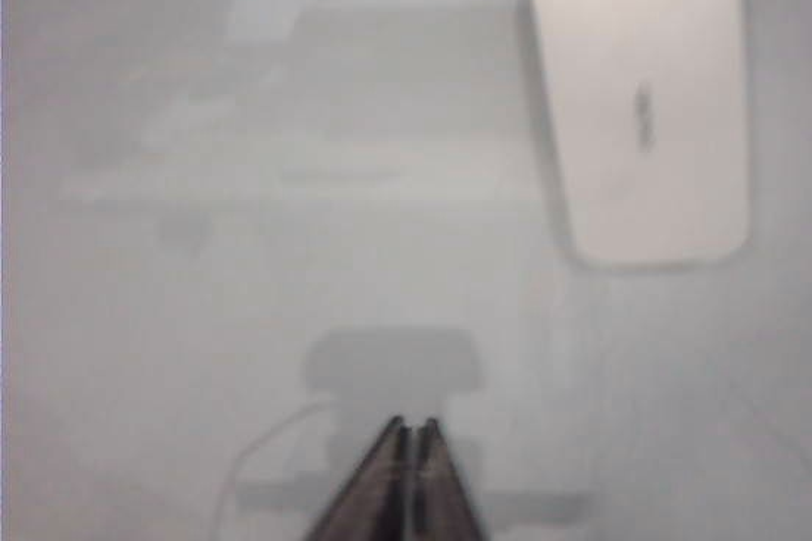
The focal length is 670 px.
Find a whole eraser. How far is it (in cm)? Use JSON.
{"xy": [642, 78], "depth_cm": 22.9}
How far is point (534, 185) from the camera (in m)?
0.268
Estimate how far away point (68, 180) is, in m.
0.288
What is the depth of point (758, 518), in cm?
33.3
